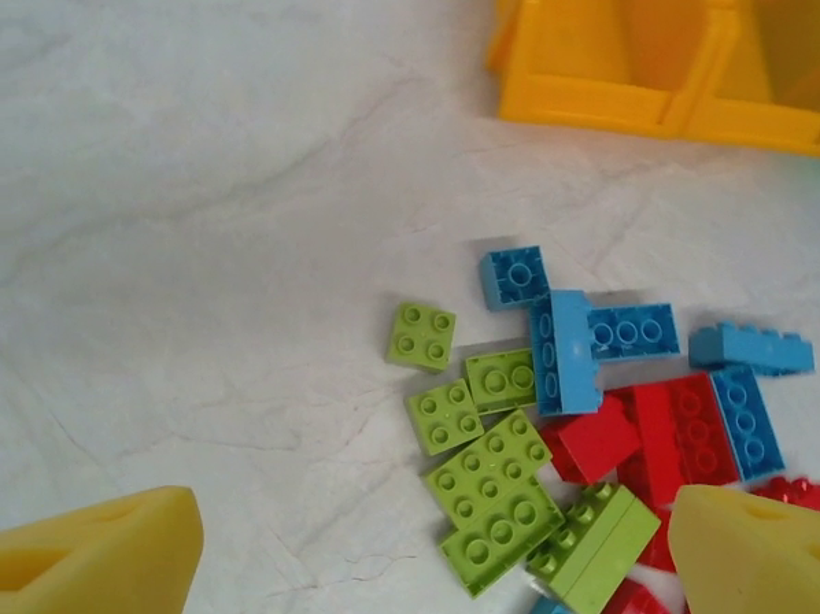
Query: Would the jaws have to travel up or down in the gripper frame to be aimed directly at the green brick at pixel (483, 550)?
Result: down
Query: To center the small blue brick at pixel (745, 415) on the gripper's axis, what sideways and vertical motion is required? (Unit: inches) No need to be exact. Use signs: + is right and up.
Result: 7, -5
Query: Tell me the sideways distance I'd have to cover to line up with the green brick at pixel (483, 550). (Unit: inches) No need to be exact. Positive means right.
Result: 1
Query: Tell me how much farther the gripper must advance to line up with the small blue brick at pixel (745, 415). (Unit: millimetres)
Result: 189
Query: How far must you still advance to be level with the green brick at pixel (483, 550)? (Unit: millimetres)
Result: 127
